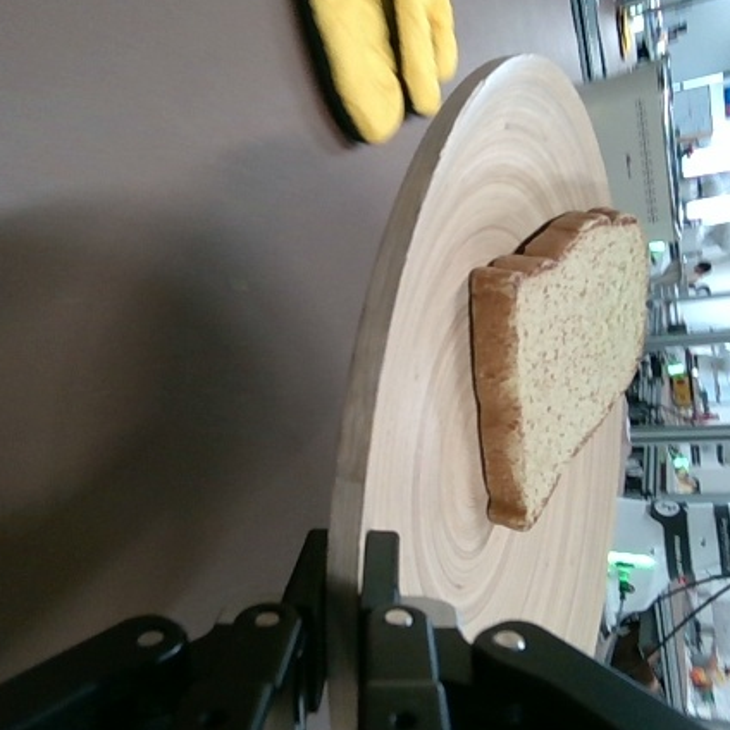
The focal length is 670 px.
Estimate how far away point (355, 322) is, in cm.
41.1
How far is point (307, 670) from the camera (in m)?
0.126
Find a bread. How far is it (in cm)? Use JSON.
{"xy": [555, 309], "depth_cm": 26.1}
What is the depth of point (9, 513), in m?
0.198
